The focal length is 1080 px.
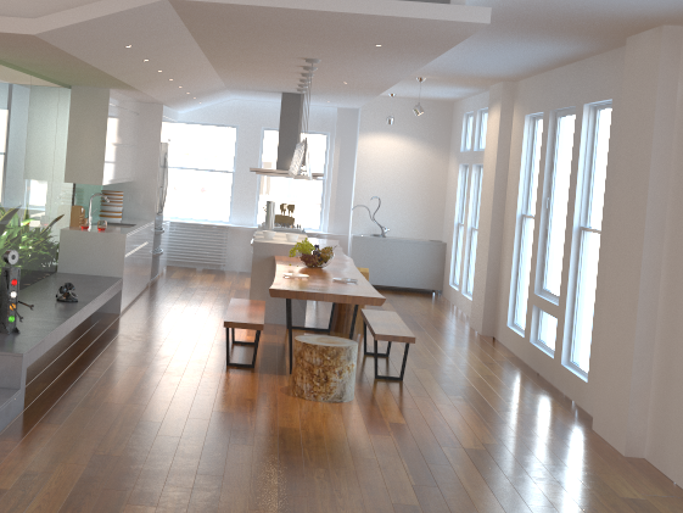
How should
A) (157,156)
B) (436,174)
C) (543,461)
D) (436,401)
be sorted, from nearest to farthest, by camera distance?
(543,461), (436,401), (157,156), (436,174)

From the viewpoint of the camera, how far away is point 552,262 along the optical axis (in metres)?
9.87

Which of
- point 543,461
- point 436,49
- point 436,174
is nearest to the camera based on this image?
point 543,461

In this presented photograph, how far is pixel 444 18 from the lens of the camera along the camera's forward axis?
6.00 m

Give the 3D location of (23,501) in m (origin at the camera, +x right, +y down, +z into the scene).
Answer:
(-1.48, 1.14, 5.00)

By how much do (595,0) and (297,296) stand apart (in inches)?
128

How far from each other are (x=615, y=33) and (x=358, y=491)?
3624 millimetres

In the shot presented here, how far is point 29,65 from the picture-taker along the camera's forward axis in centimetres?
823

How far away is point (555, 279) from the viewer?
9711 mm

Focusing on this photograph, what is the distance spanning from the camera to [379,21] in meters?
6.23

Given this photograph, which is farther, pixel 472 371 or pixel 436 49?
pixel 472 371

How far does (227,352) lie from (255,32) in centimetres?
276

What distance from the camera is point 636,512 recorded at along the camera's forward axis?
587 centimetres

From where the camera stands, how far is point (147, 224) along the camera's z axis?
12610 millimetres

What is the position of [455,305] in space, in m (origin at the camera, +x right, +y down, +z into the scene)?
(1.46, 0.62, 14.12)

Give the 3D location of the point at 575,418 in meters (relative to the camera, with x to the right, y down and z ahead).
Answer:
(1.67, 1.15, 8.03)

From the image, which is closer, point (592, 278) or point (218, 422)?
point (218, 422)

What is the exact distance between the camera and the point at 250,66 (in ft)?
32.4

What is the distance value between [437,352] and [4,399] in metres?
5.00

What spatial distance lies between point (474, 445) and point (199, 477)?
6.63 feet

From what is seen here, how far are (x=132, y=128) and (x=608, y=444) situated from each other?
7209mm

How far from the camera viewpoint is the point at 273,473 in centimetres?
587

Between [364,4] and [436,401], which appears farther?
[436,401]
